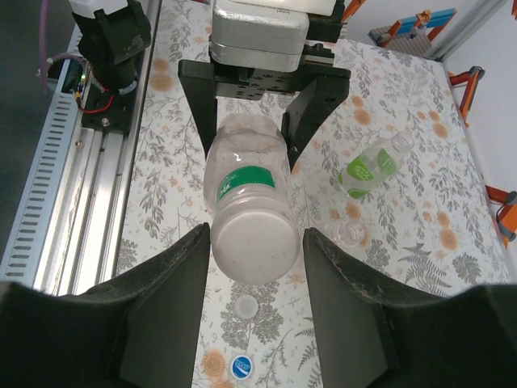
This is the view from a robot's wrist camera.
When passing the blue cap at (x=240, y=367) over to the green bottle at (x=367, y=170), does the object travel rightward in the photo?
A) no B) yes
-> B) yes
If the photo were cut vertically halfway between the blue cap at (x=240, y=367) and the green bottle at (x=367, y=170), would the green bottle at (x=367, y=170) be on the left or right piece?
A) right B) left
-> A) right
